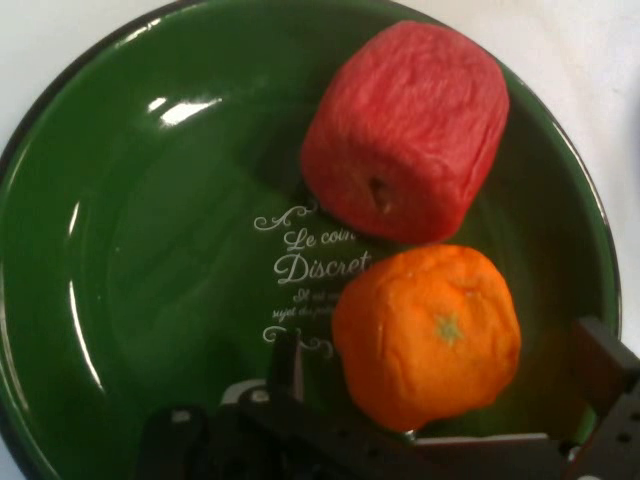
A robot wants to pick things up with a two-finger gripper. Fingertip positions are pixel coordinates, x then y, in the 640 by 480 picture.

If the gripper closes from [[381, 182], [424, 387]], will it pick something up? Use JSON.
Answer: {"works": false, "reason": "finger_hits_object"}

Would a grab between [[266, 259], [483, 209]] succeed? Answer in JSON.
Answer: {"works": false, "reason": "slips"}

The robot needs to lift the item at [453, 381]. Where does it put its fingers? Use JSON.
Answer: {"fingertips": [[296, 376], [523, 317]]}

